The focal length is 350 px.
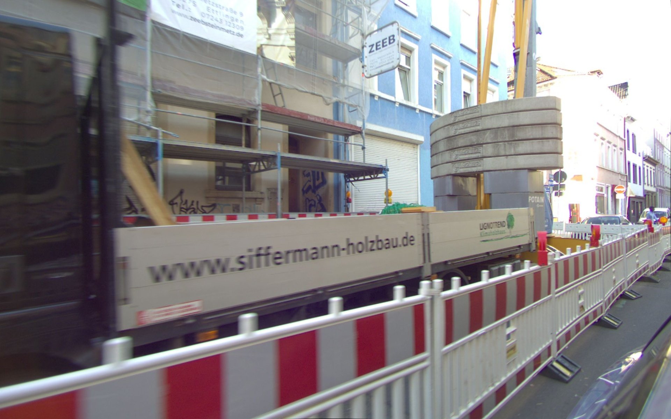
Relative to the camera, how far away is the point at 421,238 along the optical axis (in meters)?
3.47

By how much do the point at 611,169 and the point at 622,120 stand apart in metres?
6.90

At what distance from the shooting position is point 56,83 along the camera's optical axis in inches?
73.8

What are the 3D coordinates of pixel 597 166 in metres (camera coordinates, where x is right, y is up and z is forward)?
(21.06, 3.02, 27.44)

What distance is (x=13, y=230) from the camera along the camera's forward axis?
1.62 m

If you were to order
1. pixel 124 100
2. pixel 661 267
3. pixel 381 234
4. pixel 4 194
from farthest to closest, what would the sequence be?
pixel 661 267, pixel 381 234, pixel 124 100, pixel 4 194

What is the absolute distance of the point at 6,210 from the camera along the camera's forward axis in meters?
1.71

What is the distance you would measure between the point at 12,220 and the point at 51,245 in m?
0.23

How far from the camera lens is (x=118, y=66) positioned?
183cm

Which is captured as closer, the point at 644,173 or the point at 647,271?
the point at 647,271

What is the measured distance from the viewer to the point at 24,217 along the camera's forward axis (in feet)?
5.79

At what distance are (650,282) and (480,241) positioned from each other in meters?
5.72

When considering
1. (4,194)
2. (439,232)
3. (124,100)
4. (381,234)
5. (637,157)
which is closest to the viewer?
(4,194)

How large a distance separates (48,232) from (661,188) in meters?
67.7

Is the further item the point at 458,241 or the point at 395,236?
the point at 458,241

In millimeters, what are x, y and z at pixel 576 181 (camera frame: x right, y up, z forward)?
(19257, 1813, 27252)

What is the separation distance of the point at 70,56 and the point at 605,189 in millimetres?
36543

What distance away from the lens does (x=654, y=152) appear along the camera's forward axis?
48331 mm

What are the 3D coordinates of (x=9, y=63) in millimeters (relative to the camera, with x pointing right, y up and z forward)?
(-1644, 702, 1776)

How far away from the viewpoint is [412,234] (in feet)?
11.3

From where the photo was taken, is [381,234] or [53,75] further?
[381,234]

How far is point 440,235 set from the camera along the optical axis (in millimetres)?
3697

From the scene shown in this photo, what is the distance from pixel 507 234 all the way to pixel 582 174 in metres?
28.4
